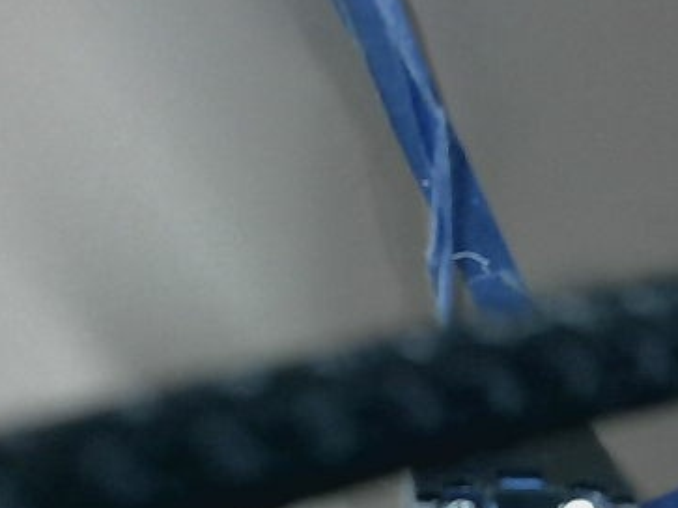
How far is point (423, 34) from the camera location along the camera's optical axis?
0.508ft

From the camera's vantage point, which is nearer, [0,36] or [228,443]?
[228,443]

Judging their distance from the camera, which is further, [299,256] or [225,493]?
[299,256]

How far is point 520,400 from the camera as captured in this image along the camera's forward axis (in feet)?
0.473

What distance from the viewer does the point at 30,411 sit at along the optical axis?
0.181m

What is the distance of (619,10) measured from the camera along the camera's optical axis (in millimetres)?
148

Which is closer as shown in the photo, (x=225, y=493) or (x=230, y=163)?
(x=225, y=493)

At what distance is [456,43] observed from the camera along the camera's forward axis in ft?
0.505

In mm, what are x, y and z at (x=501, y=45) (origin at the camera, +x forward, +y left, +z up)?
(153, -29, 36)

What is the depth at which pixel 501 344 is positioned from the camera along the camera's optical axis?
0.496ft

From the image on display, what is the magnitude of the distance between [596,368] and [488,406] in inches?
0.89

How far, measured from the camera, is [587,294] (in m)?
0.158

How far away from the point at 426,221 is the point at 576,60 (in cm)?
3.9

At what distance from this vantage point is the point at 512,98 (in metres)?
0.154

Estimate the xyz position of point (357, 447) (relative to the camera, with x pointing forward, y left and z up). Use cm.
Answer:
(14.1, -0.3, -3.2)

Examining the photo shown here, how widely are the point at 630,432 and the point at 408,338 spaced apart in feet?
0.156

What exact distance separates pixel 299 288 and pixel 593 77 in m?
0.066

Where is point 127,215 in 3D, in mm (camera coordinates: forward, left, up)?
(170, 40, 7)

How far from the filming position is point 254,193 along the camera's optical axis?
6.50 inches

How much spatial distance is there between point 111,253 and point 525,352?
0.081 meters

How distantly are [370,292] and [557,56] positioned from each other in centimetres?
5.4
